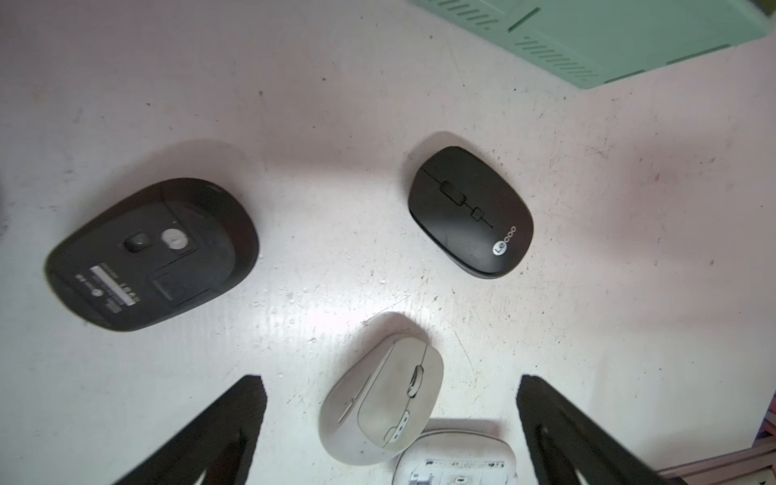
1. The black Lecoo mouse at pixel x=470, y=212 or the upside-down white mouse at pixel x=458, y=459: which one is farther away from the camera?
the upside-down white mouse
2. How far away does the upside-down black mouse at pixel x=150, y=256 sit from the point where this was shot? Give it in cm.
12.9 centimeters
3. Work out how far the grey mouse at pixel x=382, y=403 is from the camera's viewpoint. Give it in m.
0.174 meters
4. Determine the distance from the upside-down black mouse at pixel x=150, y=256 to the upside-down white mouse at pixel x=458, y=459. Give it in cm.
24.5 centimeters
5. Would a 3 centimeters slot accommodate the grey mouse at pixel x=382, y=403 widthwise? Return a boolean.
false
